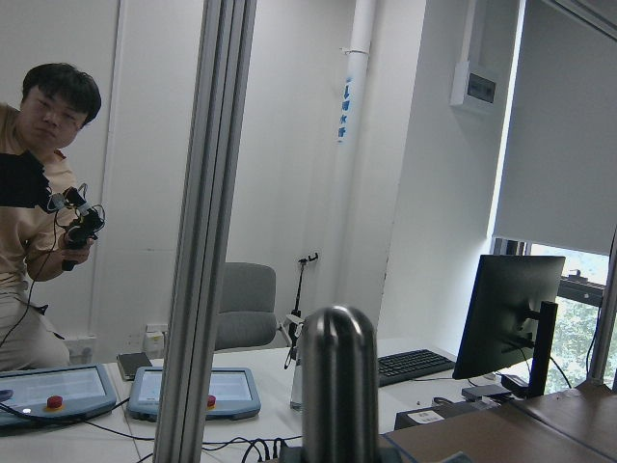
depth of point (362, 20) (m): 2.6
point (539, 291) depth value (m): 1.3
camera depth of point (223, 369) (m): 1.2
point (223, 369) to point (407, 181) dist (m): 1.6
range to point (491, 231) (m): 2.9
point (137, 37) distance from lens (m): 2.3
